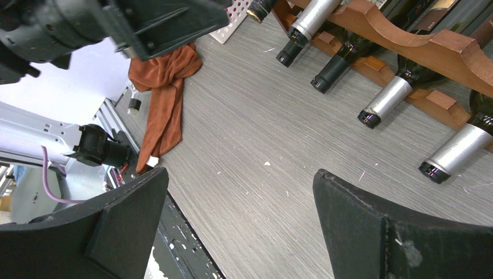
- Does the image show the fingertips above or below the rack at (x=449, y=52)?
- below
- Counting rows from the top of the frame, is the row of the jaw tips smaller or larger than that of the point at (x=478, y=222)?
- smaller
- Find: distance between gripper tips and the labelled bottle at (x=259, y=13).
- 0.287 m
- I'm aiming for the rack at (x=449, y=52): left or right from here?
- right
